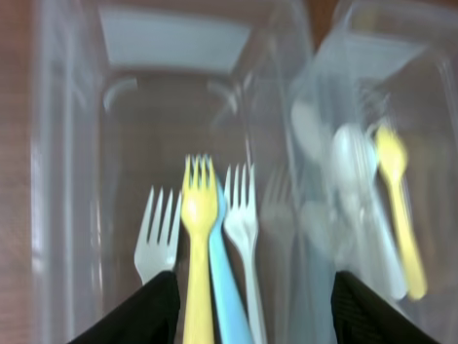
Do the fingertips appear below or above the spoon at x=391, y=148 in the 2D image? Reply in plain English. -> In the 2D image, the fingertips are below the spoon at x=391, y=148.
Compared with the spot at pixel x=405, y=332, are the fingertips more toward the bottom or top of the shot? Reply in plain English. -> The fingertips are nearer the top of the shot than the spot at pixel x=405, y=332.
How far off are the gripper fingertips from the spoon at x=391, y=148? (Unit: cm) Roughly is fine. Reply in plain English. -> Close to 25 cm.
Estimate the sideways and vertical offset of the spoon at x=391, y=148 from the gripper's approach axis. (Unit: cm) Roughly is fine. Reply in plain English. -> It's 13 cm to the right and 4 cm down in the gripper's frame.
